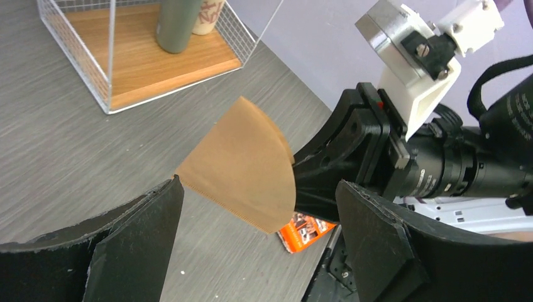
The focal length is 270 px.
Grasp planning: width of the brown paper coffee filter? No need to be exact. Approximately 9 cm
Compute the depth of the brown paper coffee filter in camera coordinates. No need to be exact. Approximately 21 cm
